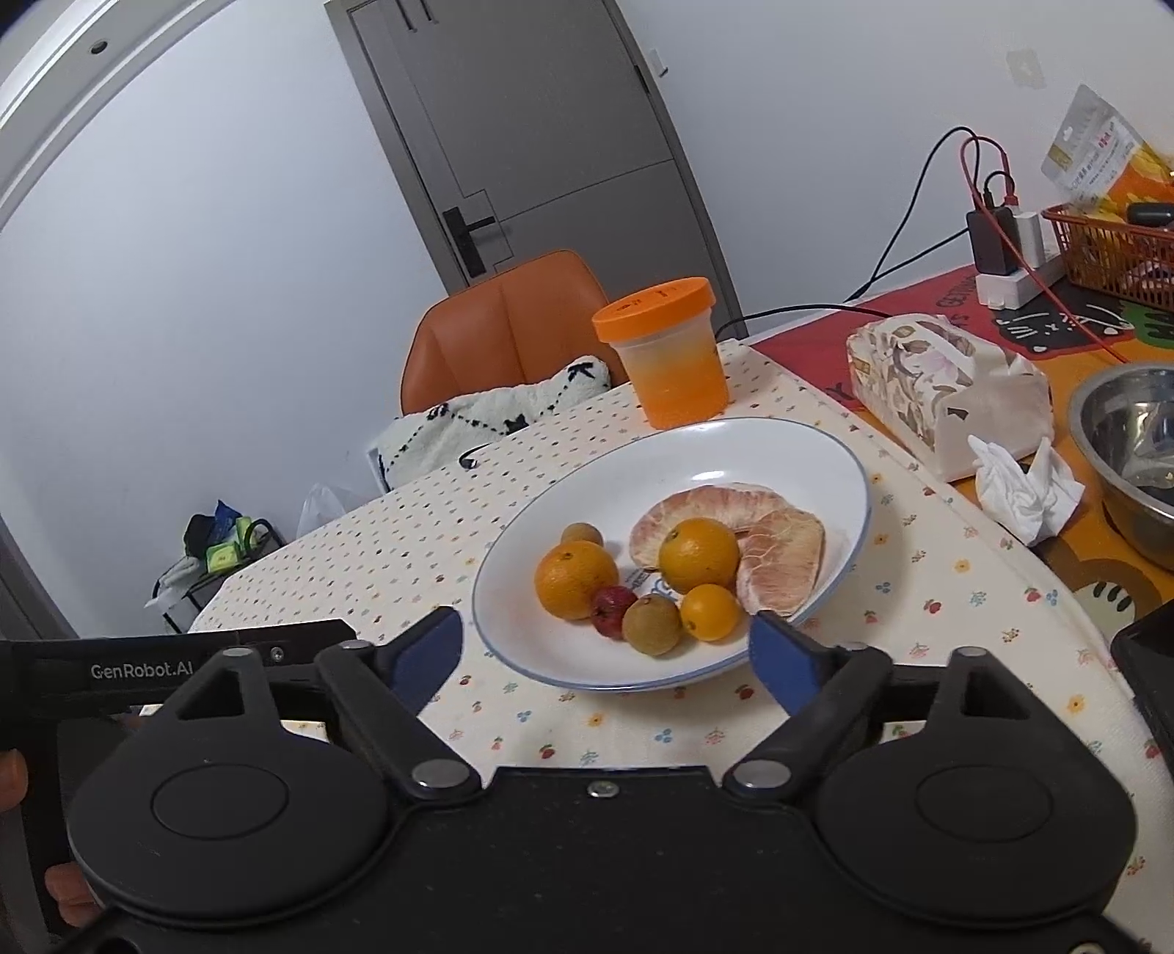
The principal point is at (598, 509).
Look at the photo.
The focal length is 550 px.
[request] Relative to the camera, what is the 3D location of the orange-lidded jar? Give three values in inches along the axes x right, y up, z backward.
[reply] [1.7, 4.7, -16.0]
